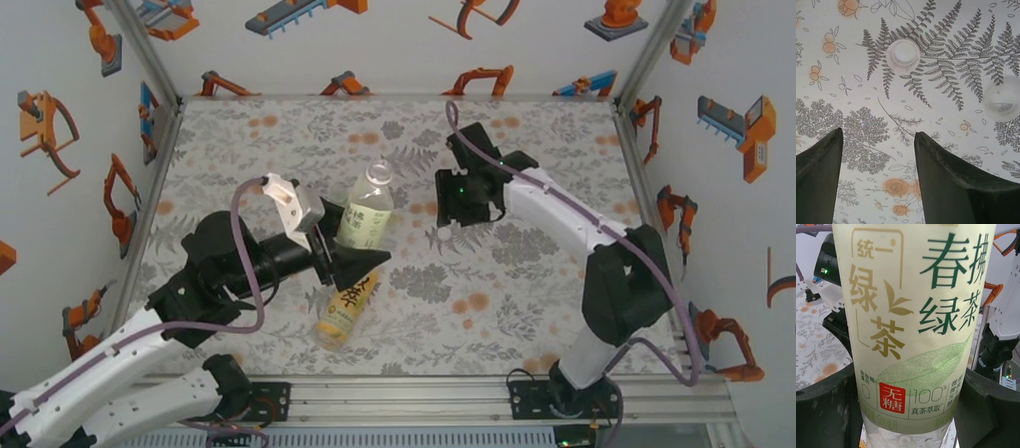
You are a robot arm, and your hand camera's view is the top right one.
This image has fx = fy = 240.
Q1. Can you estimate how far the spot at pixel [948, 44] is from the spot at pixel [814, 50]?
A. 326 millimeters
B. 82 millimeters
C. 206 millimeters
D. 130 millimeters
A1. D. 130 millimeters

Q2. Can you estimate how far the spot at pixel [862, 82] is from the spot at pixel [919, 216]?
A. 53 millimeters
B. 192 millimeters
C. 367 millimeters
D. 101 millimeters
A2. B. 192 millimeters

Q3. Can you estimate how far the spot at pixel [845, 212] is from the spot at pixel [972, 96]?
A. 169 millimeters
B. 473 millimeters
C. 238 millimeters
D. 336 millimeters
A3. C. 238 millimeters

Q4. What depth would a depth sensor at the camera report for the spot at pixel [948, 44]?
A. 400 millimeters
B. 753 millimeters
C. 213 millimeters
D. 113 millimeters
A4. C. 213 millimeters

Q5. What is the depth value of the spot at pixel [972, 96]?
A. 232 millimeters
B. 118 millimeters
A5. A. 232 millimeters

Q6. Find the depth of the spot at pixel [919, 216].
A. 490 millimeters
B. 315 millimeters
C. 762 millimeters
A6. B. 315 millimeters

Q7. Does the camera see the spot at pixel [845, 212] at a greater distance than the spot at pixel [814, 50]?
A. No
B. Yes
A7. B. Yes

